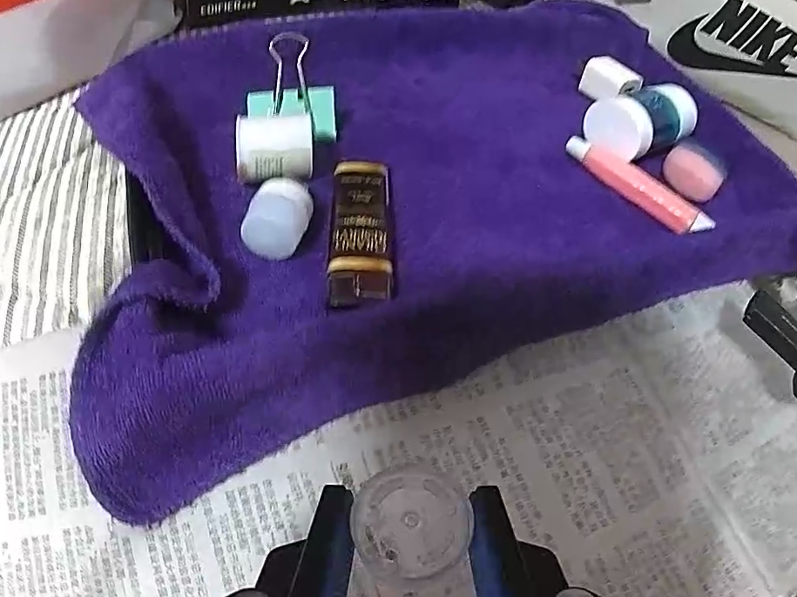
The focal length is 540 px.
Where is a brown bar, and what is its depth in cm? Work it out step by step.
Location: (361, 232)
Edge pixels: (330, 234), (393, 234)
Apparent span = 393 - 330 = 63 px
True span ≈ 2.3 cm
Distance from the camera = focal length * true span / apparent span = 540 * 2.3 / 63 = 19.7 cm
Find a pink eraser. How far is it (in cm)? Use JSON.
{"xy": [692, 171], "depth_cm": 24.2}
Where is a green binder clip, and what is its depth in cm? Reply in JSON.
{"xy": [296, 97], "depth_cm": 22.2}
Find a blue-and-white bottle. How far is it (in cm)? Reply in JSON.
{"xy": [645, 119], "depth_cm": 23.1}
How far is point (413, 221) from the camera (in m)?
0.213
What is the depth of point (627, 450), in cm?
17.6
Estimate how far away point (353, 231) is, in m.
0.192
